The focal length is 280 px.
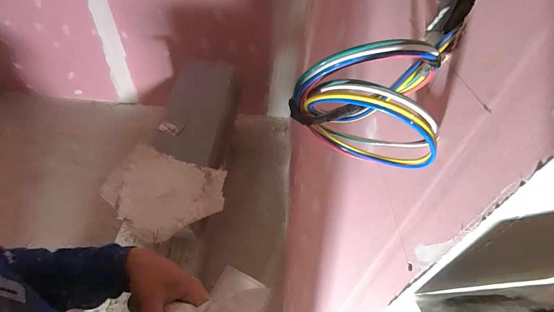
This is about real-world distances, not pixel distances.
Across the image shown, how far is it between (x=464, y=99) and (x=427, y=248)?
4.85 inches

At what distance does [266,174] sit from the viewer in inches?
85.68

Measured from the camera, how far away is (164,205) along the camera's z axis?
1.203 meters

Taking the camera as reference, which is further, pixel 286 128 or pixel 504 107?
pixel 286 128

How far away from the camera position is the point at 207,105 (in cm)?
222.9

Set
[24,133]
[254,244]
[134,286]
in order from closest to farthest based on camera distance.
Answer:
[134,286], [254,244], [24,133]

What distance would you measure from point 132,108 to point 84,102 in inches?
14.17

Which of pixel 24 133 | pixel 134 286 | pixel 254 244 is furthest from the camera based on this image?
pixel 24 133

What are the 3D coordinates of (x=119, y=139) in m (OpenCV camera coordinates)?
(-1.215, -0.126, 2.121)

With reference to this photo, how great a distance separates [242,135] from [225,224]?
0.760 meters

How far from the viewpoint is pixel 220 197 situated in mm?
1230

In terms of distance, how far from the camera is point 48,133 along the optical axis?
6.647ft

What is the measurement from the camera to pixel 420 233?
25.5cm

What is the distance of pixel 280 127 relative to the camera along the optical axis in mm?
2253

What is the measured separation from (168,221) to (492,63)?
3.971ft

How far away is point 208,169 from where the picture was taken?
1.309m

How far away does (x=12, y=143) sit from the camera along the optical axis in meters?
1.896

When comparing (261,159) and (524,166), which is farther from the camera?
(261,159)

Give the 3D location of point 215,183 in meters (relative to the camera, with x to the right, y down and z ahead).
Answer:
(-0.283, 0.122, 1.274)

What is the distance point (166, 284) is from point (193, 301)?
3.9 cm

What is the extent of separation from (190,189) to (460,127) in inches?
45.96

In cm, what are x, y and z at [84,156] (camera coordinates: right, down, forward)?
(-135.6, 0.1, 194.6)
